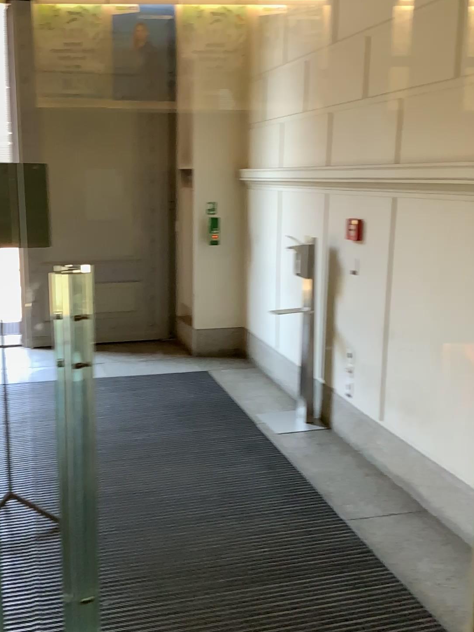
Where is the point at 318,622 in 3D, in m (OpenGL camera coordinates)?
(0.33, -1.23, -2.82)

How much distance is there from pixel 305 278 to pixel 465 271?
1.75m

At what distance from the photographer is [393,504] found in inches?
151

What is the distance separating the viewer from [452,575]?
3.15 meters

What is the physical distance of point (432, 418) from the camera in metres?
3.61

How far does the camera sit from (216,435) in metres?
4.80

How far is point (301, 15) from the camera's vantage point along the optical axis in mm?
4910

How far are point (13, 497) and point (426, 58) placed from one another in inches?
124

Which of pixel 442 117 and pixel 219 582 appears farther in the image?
pixel 442 117

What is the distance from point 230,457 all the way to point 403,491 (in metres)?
1.10

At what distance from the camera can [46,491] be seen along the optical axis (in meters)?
3.85

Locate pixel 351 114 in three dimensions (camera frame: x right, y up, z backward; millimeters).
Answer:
(695, 1231, -4264)

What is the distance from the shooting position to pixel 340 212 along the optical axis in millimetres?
4485

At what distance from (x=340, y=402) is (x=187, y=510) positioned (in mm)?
1394

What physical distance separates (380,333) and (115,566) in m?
1.97

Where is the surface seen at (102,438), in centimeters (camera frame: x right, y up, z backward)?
(-90, -82, -464)

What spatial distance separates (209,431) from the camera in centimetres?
486

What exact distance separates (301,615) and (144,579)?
2.31ft

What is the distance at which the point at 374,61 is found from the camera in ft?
13.1

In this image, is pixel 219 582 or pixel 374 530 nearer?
pixel 219 582
